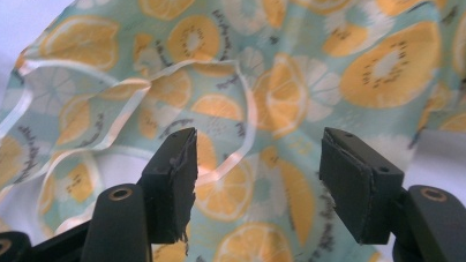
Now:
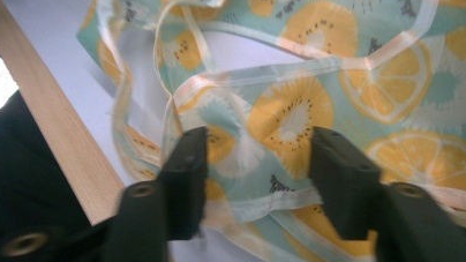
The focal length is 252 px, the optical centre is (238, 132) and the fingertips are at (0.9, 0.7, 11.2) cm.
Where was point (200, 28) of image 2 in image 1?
[94, 157]
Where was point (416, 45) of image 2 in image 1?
[241, 162]
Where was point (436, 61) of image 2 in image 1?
[255, 172]
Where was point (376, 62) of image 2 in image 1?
[220, 175]
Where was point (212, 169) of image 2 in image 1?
out of view
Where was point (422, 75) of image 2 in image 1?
[248, 182]
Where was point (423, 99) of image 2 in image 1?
[252, 199]
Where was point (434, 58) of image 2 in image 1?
[253, 170]
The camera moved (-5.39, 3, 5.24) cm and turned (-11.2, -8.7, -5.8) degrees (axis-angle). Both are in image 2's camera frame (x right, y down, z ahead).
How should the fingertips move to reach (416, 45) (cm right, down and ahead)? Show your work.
Same point in image 1: (241, 162)
Lens distortion: small
Without the rotation = (241, 162) rotated by (11.2, 8.7, 5.8) degrees = (279, 115)
Disparity in x = 279 - 416 = -137 px
Pixels from centre = 279 - 238 = 41 px
Depth = (focal length * move right - pixels from centre * move ahead) / disparity = (252 * (-5.39) - 41 * 5.24) / (-137) = (-1358.28 - 214.84) / (-137) = -1573.12 / (-137) = 11.5 cm
Right of the camera ~ 8.3 cm
Down from the camera ~ -4.0 cm
From the fingertips = (right, down, depth) - fingertips = (8.3, -4.0, 11.5) - (0.9, 0.7, 11.2) = (7.4, -4.7, 0.3) cm
Between the fingers? no
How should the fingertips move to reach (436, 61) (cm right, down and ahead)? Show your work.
Same point in image 1: (255, 172)
Lens distortion: small
Without the rotation = (255, 172) rotated by (11.2, 8.7, 5.8) degrees = (292, 126)
Disparity in x = 292 - 436 = -144 px
Pixels from centre = 292 - 238 = 54 px
Depth = (focal length * move right - pixels from centre * move ahead) / disparity = (252 * (-5.39) - 54 * 5.24) / (-144) = (-1358.28 - 282.96) / (-144) = -1641.24 / (-144) = 11.4 cm
Right of the camera = (x - centre x) * depth / focal length = (436 - 238) * 11.4 / 252 = 9.0 cm
Down from the camera = (y - centre y) * depth / focal length = (61 - 132) * 11.4 / 252 = -3.2 cm
From the fingertips = (right, down, depth) - fingertips = (9.0, -3.2, 11.4) - (0.9, 0.7, 11.2) = (8.1, -3.9, 0.2) cm
Between the fingers? no
